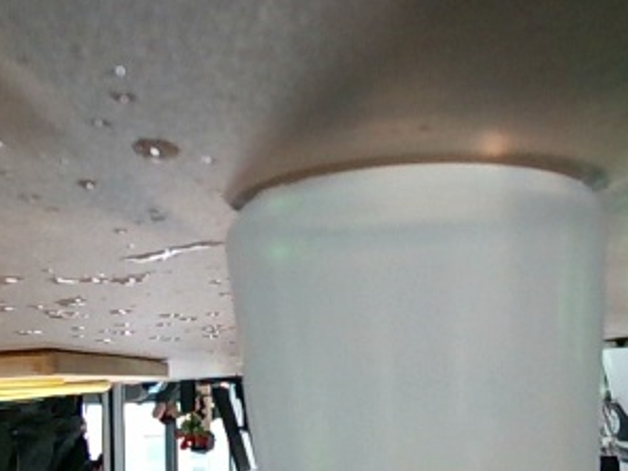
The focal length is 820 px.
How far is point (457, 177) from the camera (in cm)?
12.5
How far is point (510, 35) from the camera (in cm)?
8.2
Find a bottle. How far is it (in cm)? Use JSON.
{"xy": [416, 416], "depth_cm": 12.1}
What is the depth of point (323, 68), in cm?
8.8
